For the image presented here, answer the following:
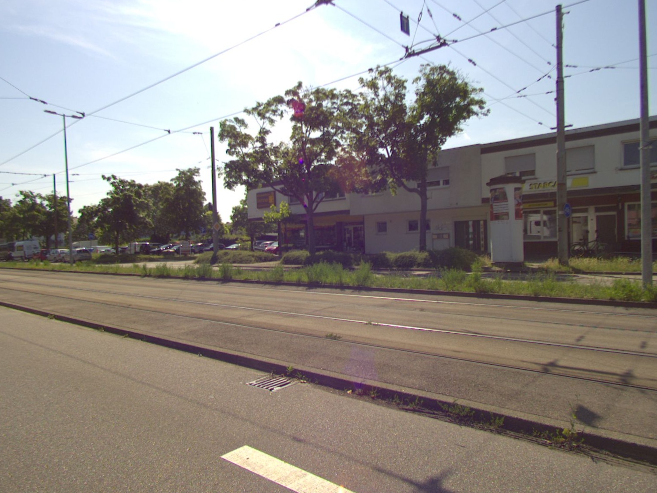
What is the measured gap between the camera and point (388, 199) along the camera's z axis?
31968 millimetres

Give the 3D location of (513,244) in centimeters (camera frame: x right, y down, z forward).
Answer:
(837, -8, 2030)

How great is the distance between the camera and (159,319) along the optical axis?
352 inches

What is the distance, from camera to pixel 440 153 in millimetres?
29394

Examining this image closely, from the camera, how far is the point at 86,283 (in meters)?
19.2

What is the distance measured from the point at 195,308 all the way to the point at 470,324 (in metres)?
6.21

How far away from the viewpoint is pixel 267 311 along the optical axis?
969 centimetres

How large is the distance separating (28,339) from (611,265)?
19.9m

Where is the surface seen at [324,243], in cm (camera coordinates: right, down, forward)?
(-39, -22, 3763)

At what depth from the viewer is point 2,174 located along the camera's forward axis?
22.2m

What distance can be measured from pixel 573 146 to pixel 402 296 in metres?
18.9

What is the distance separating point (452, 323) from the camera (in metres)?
7.65

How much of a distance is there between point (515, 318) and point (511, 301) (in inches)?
76.9

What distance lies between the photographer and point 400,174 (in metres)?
22.9

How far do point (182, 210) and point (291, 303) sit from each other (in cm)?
3983

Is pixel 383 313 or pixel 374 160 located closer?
pixel 383 313

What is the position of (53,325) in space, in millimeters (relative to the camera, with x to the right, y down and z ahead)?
(-5817, 1629, 8910)

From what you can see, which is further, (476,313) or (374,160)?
(374,160)

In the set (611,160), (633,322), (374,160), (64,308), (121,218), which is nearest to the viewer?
(633,322)

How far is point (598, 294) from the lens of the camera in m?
9.35

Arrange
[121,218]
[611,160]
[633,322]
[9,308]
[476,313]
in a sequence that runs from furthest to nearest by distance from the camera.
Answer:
1. [121,218]
2. [611,160]
3. [9,308]
4. [476,313]
5. [633,322]

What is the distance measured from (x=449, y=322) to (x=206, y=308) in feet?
18.6
